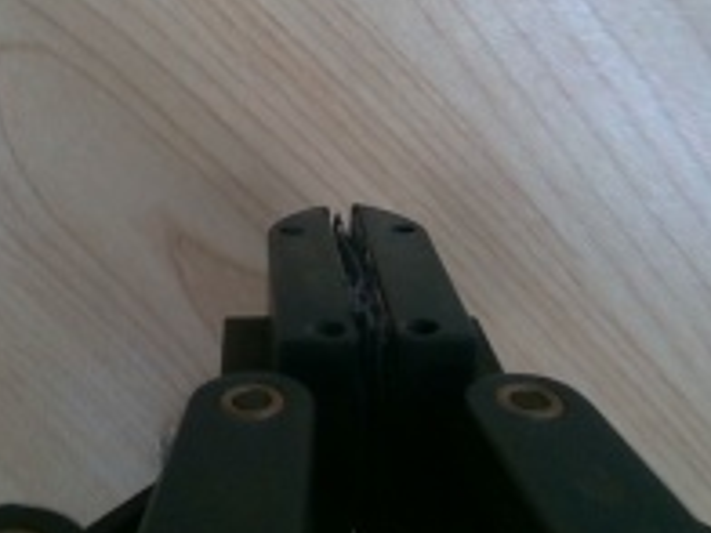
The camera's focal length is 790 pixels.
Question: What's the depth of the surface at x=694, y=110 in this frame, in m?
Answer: Around 0.130 m.

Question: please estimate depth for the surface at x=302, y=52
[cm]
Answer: It's about 12.5 cm away.

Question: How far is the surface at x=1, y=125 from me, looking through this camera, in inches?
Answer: 4.9 in or so.

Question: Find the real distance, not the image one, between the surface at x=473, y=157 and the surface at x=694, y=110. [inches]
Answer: The distance is about 1.4 in.

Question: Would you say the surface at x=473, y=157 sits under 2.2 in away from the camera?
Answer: nope

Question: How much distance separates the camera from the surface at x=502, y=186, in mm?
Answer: Roughly 132 mm from the viewpoint.

